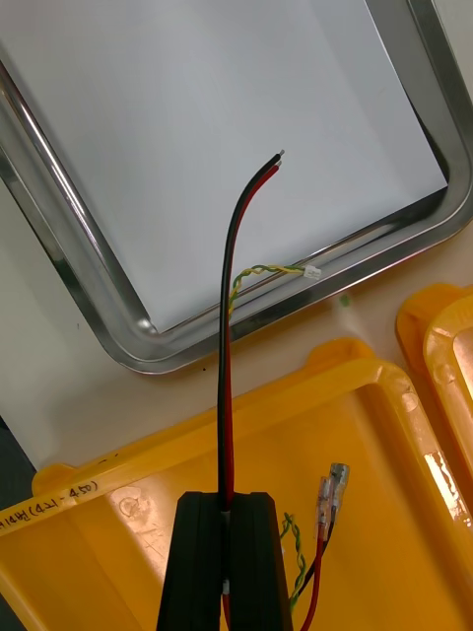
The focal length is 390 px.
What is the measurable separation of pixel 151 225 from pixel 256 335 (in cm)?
10.6

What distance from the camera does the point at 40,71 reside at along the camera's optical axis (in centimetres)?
25.0

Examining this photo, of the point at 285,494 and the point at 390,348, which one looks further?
the point at 285,494

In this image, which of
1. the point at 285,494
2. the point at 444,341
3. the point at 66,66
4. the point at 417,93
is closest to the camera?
the point at 444,341

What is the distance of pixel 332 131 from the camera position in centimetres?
24.0

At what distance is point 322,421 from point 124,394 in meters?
0.151

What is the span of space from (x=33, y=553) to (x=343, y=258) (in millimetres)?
306

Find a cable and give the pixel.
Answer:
(227, 296)

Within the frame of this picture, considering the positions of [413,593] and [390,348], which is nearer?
[390,348]

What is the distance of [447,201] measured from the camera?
22.9 centimetres

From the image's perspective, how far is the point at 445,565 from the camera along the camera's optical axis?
0.302 m

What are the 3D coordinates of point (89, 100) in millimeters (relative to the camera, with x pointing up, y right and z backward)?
(140, -91, -251)

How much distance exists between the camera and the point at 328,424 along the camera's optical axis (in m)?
0.287

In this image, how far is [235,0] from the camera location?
0.754 feet

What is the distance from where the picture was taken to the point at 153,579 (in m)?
0.334

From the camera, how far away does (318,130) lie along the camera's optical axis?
0.241 meters

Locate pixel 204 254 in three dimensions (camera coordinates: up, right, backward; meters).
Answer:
(0.041, -0.016, -0.266)

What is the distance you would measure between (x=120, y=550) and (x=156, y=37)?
1.271 ft
